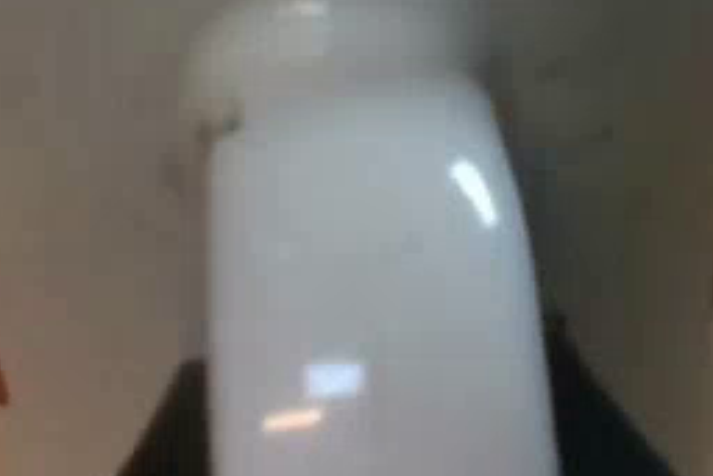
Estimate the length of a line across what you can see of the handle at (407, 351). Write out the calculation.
Real span ≈ 1.6 cm
Edges: (207, 360), (543, 345)
Apparent span = √((543 - 207)² + (360 - 345)²) = 336 px
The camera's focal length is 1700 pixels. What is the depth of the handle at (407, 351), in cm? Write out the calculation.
Depth = focal length · real span / apparent span = 1700 · 1.6 / 336 = 8.1 cm
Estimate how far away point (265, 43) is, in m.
0.096
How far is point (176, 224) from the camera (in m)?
0.109
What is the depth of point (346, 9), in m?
0.096
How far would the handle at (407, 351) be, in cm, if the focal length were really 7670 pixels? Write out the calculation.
Depth = focal length · real span / apparent span = 7670 · 1.6 / 336 = 36.5 cm
